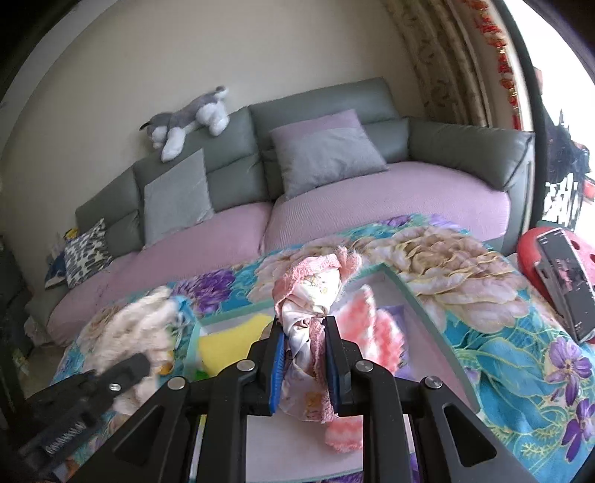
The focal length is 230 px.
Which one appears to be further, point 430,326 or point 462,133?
point 462,133

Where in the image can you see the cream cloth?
(138, 327)

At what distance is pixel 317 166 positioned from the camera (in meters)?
0.790

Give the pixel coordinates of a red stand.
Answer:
(530,252)

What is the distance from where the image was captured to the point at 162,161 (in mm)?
982

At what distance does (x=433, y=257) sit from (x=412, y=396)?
0.998ft

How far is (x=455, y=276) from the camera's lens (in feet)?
0.842

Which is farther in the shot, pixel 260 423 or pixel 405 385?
pixel 260 423

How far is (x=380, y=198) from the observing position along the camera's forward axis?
573 millimetres

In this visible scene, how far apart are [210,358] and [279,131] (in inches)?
37.79

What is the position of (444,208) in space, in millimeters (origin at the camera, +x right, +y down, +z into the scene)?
(363, -136, 490)

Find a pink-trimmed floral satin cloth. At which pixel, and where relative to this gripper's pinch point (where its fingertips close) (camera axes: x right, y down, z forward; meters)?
(316, 282), offset (0.006, -0.026, -0.017)

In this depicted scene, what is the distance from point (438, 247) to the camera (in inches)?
12.88

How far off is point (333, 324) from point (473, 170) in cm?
83.2

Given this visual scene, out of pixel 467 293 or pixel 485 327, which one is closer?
pixel 485 327

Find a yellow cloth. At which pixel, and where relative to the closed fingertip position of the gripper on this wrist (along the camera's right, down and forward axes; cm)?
(231, 342), offset (-7.5, 4.8, 9.4)

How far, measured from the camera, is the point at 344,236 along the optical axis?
46.8 centimetres

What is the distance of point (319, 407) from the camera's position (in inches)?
3.62

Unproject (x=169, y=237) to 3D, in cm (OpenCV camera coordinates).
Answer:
(-56.0, -10.7, 85.2)

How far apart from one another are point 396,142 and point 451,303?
982mm

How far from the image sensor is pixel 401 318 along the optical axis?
0.242 meters
